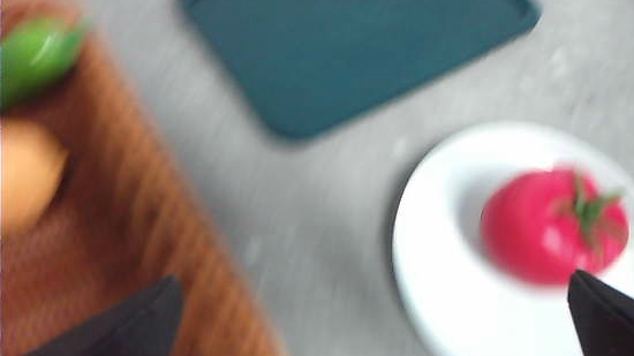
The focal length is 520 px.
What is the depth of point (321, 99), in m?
0.38
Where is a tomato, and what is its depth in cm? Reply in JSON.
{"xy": [552, 226], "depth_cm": 28.5}
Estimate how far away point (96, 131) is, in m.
0.30
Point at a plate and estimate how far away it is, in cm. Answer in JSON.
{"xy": [438, 266], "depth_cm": 33.1}
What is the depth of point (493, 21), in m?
0.45
